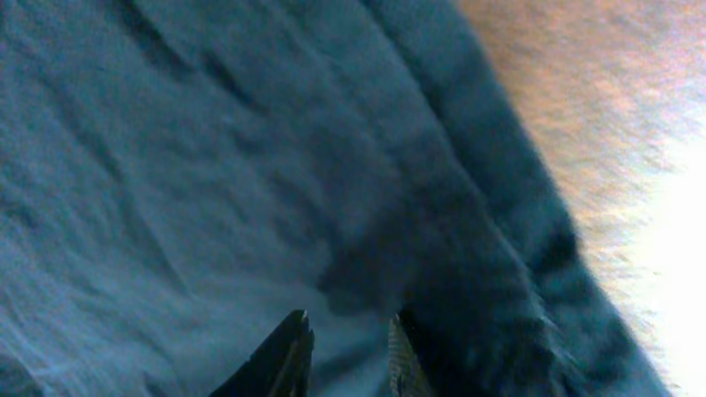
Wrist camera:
At what distance from the camera does pixel (x=105, y=97) appear? Tell me briefly. Answer: Maybe 10.5 cm.
What is the depth value of pixel (x=444, y=330)? Tell me briefly. Answer: That's 9.1 cm.
For this image, determine the depth of pixel (x=391, y=254). Tell me briefly. Answer: 8.8 cm.
What's the depth to pixel (x=168, y=331)? Tell me briefly. Answer: Depth: 14.3 cm.
How far is pixel (x=303, y=234) from where the picture was taken? Tell me briefly. Answer: About 9.7 cm from the camera.
what is distance of pixel (x=641, y=320) to the camera
Tell me briefly. Answer: 7.1 cm or so.
is the camera less than 4 cm away from pixel (x=633, y=303)
(Y/N) Answer: N
